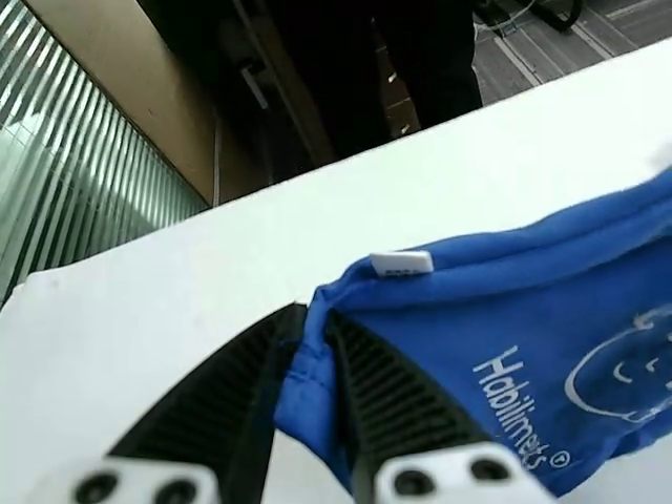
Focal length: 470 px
- closest to lens, the point at column 193, row 344 or the point at column 568, row 47: the point at column 193, row 344
- the point at column 413, row 404 or the point at column 485, row 191 nearer camera: the point at column 413, row 404
- the point at column 310, row 288 depth estimate: 49.3 centimeters
